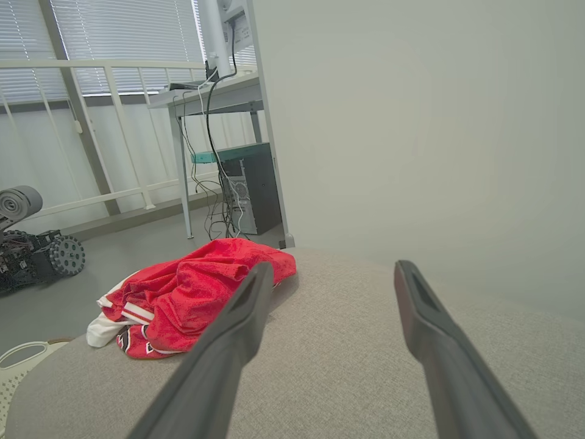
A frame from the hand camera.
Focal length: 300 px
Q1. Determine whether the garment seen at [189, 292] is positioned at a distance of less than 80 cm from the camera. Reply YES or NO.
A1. YES

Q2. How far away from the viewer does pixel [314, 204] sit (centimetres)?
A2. about 93.2 cm

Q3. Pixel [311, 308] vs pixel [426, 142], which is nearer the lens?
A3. pixel [311, 308]

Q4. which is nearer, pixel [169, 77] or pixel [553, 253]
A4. pixel [553, 253]

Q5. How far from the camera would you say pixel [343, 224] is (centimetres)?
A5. about 86.0 cm

